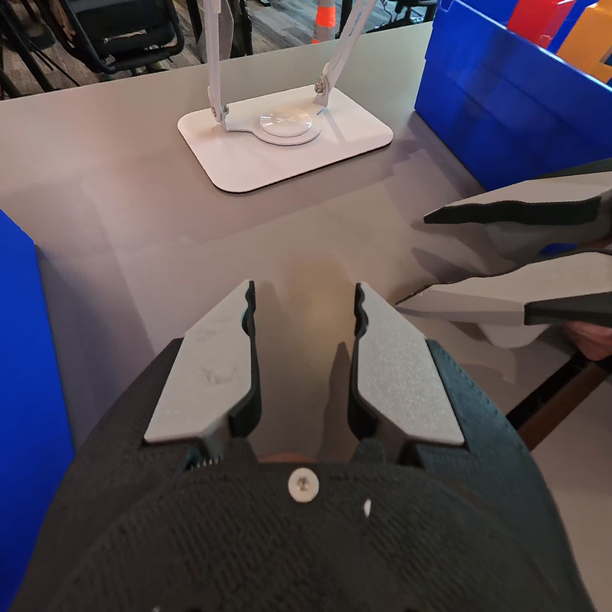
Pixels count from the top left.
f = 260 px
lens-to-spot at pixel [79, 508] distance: 50 millimetres
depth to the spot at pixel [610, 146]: 164 millimetres
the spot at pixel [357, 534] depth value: 44 millimetres
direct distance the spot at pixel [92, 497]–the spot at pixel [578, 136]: 309 millimetres
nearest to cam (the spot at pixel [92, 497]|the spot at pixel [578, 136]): The spot at pixel [92, 497]
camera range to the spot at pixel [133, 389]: 73 millimetres
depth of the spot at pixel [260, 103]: 334 millimetres
